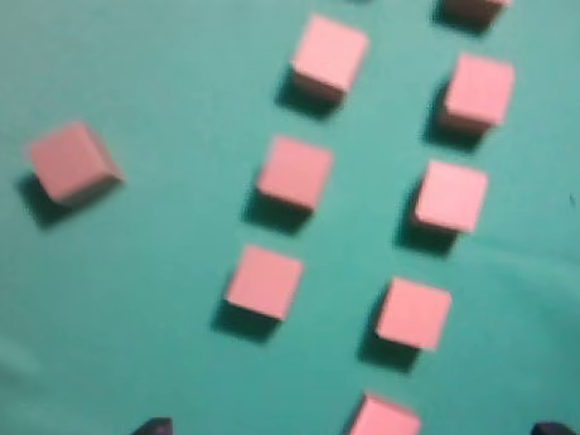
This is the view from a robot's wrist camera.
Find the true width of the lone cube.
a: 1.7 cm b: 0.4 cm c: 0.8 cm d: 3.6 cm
d: 3.6 cm
